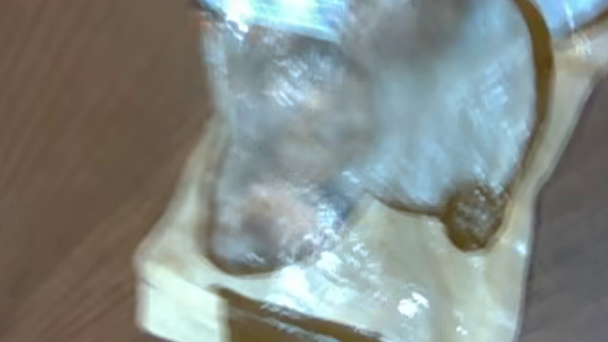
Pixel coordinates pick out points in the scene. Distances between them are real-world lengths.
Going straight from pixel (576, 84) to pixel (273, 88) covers 9 cm.
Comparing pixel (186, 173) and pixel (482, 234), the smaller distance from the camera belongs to pixel (482, 234).
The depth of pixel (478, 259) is 20 cm.
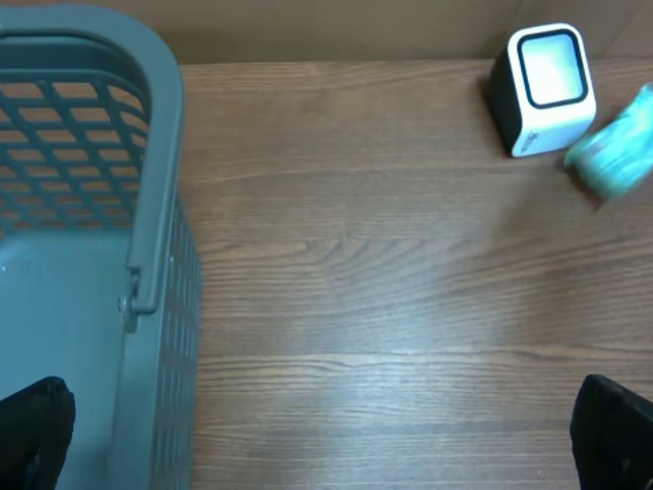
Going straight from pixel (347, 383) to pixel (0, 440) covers 40 cm.
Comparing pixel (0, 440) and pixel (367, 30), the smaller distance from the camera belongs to pixel (0, 440).
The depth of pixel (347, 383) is 45 cm.
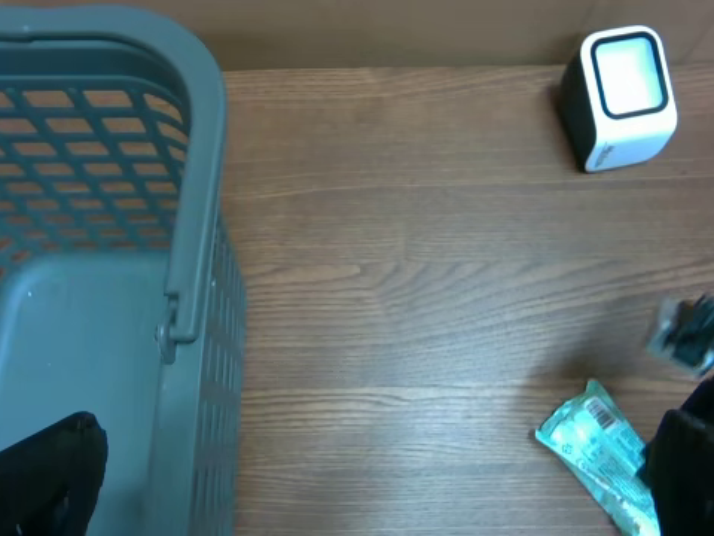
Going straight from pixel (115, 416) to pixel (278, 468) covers 16 cm.
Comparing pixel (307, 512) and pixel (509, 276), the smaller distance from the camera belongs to pixel (307, 512).
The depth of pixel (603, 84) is 48 cm.
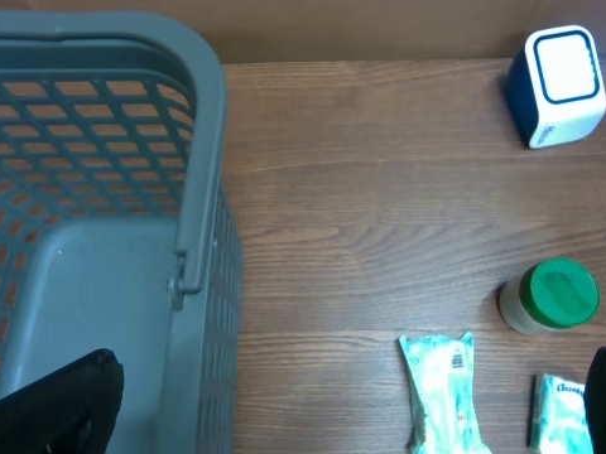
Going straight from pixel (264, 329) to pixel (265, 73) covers 35 cm.
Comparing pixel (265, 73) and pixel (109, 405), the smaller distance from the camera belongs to pixel (109, 405).
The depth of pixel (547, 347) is 43 cm.
